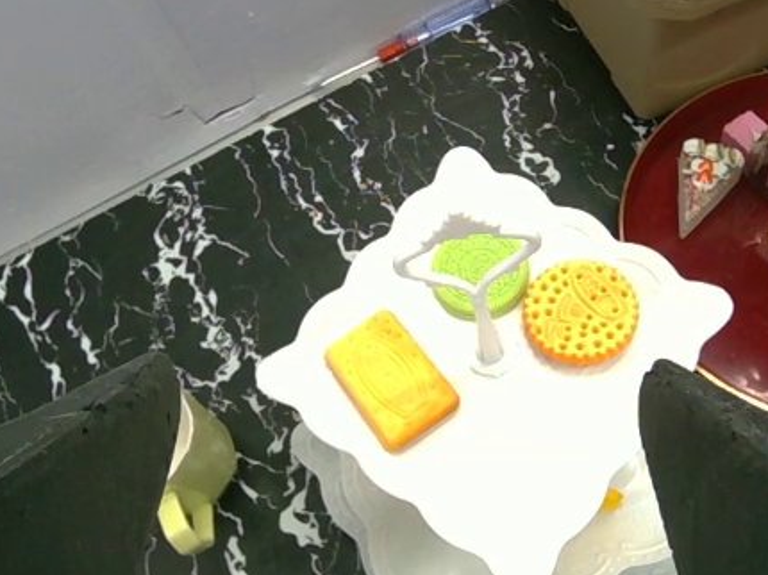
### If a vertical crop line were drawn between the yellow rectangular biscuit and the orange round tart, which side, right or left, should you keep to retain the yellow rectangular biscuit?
left

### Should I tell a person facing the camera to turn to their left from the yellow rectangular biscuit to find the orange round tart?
yes

